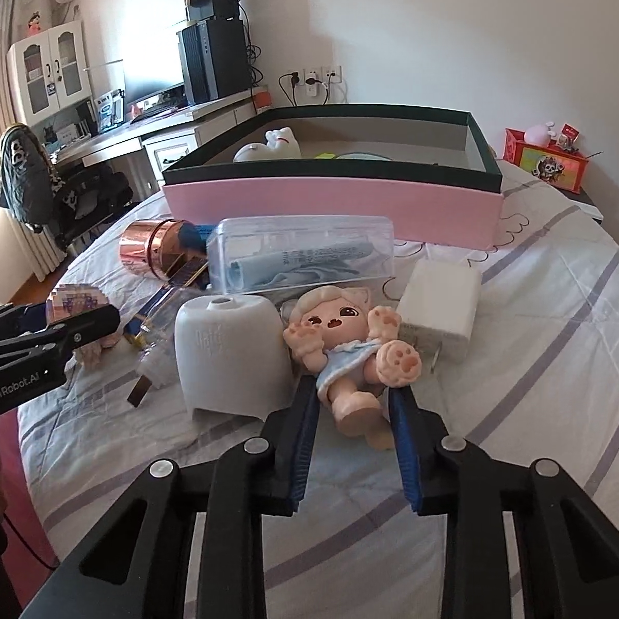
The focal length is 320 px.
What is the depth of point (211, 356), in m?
0.11
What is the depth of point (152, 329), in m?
0.15
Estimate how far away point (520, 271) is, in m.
0.19
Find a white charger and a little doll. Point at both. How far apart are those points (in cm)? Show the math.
White charger: at (439, 303), depth ≈ 15.2 cm
Little doll: at (347, 343), depth ≈ 11.7 cm
Difference in the image plane ≈ 4.7 cm
Depth difference = 15.2 − 11.7 = 3.5 cm
Total distance = √(difference in the image plane² + depth difference²) = √(4.7² + 3.5²) = 5.9 cm
